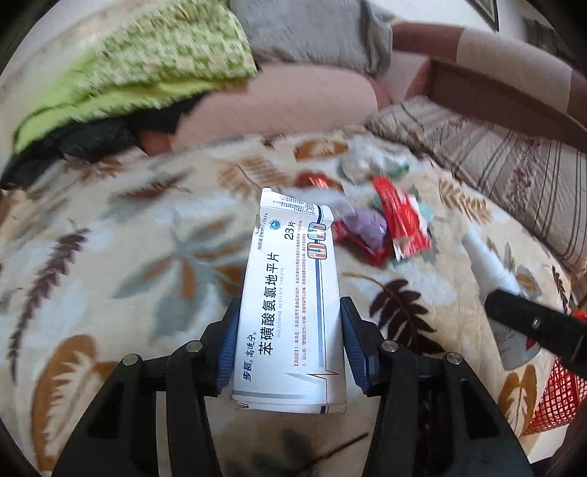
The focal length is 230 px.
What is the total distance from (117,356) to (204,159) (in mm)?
360

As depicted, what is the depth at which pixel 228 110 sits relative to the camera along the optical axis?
46.3 cm

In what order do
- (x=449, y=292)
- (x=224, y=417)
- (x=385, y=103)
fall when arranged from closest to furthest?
(x=224, y=417), (x=449, y=292), (x=385, y=103)

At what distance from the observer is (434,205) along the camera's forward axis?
0.307 m

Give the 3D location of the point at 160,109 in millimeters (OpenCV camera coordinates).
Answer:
(-313, -319, 396)

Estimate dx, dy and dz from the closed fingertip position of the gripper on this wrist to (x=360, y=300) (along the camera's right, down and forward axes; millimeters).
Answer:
(58, 12, 49)

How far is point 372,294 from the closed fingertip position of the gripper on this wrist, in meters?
0.089

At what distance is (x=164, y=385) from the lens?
0.061 metres

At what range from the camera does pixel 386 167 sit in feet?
1.003

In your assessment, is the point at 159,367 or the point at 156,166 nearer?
the point at 159,367

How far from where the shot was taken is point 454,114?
0.514m

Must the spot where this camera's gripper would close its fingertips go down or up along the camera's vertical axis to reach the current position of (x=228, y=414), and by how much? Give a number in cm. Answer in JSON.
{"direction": "down", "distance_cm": 6.9}

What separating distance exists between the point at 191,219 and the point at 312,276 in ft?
0.586

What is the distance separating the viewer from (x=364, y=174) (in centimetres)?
33.1

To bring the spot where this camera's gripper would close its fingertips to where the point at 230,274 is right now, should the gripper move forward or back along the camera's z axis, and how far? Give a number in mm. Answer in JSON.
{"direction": "forward", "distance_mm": 61}

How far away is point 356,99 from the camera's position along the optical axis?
22.50 inches

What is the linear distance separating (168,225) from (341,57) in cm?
78.0

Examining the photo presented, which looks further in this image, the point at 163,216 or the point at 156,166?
the point at 156,166

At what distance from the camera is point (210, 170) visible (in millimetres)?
340

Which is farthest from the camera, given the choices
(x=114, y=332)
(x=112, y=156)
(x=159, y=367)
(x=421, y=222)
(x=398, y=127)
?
(x=398, y=127)

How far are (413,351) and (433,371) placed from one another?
0.094 m

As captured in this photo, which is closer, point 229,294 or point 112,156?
point 229,294

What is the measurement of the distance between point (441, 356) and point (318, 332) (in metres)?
0.117

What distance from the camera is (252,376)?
0.279 feet

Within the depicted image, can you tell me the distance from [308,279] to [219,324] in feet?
0.172

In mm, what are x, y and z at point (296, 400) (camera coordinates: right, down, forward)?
(2, 67, 80)

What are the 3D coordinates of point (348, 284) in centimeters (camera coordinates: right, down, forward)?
(4.9, 3.6, 19.2)
